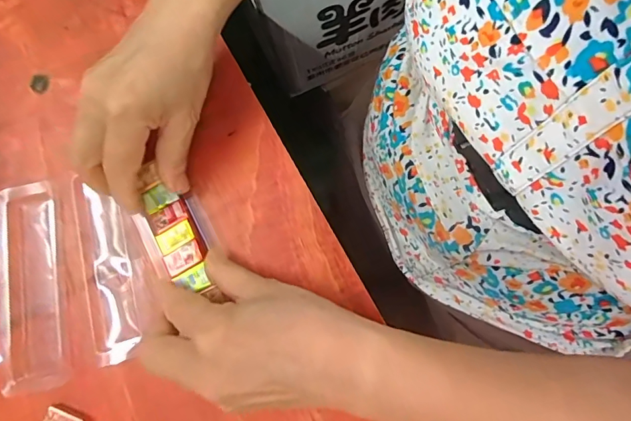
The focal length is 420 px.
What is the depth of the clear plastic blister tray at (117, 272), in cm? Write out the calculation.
Edges: (78, 177), (105, 366)
Physical span ≈ 13.3 cm
Span in pixels = √((105 - 78)² + (366 - 177)²) = 191 px
Depth = focal length × physical span / span in pixels = 420 × 13.3 / 191 = 29.2 cm
